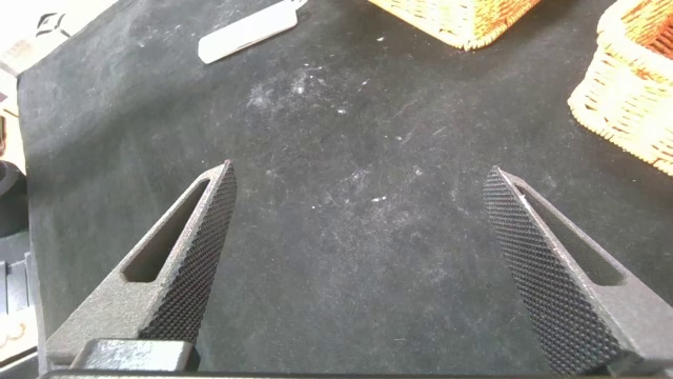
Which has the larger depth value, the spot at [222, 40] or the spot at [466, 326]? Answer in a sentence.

Seen from the camera, of the spot at [222, 40] and the spot at [466, 326] the further one is the spot at [222, 40].

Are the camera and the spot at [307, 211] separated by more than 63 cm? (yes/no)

No

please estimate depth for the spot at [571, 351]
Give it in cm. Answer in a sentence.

In this image, the depth of the spot at [571, 351] is roughly 7.8 cm.

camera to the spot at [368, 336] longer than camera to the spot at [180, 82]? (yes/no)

No

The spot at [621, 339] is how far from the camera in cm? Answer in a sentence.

The depth of the spot at [621, 339] is 6.5 cm.

